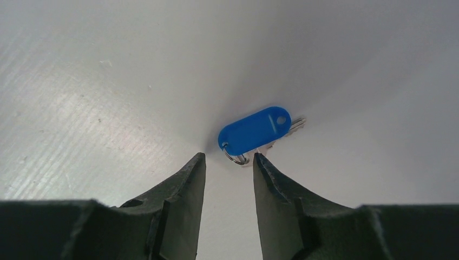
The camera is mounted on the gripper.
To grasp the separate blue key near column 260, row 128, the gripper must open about 22 millimetres.
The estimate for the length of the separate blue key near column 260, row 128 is 49 millimetres.
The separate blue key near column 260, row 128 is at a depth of 150 millimetres.
